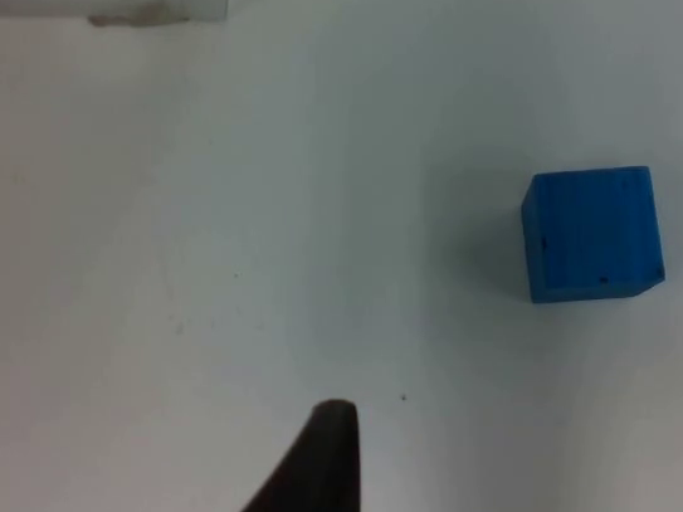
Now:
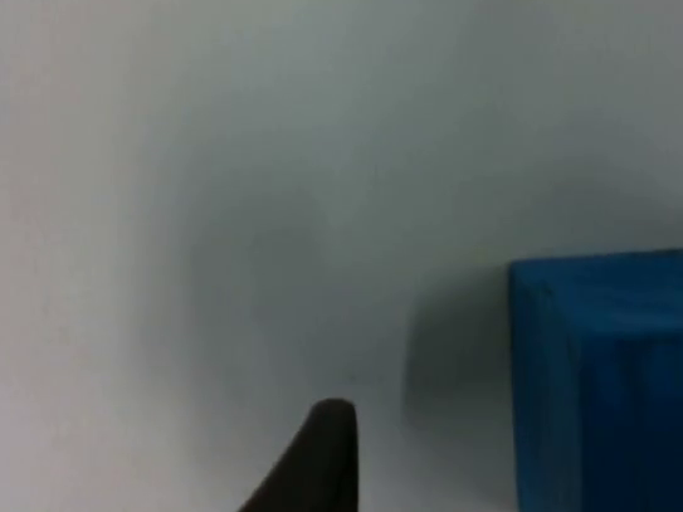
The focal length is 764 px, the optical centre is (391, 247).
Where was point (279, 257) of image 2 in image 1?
[440, 204]
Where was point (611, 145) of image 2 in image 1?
[560, 163]
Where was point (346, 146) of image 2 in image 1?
[464, 165]
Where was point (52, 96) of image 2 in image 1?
[364, 150]
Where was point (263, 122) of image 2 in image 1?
[435, 157]
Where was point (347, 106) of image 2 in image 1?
[465, 152]
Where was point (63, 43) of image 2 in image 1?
[369, 134]
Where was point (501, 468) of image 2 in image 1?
[527, 284]
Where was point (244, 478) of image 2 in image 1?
[426, 288]
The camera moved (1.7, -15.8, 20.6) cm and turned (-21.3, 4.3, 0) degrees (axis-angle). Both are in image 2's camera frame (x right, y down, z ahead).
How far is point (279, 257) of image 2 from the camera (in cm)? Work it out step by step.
In image 1: (440, 204)
Lens distortion: small
With the camera's turn undone = (440, 204) rotated by (21.3, -4.3, 0) degrees = (384, -101)
Disparity in y = -101 - 257 = -358 px
Pixels from centre = -101 - 247 = -348 px
Depth = (focal length * move down - pixels from centre * move ahead) / disparity = (764 * (-15.8) - (-348) * 20.6) / (-358) = (-12071.2 - (-7168.8)) / (-358) = -4902.4 / (-358) = 13.7 cm
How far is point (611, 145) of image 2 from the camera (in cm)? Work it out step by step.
In image 1: (560, 163)
Lens distortion: small
With the camera's turn undone = (560, 163) rotated by (21.3, -4.3, 0) degrees = (517, -148)
Disparity in y = -148 - 145 = -293 px
Pixels from centre = -148 - 247 = -395 px
Depth = (focal length * move down - pixels from centre * move ahead) / disparity = (764 * (-15.8) - (-395) * 20.6) / (-293) = (-12071.2 - (-8137)) / (-293) = -3934.2 / (-293) = 13.4 cm
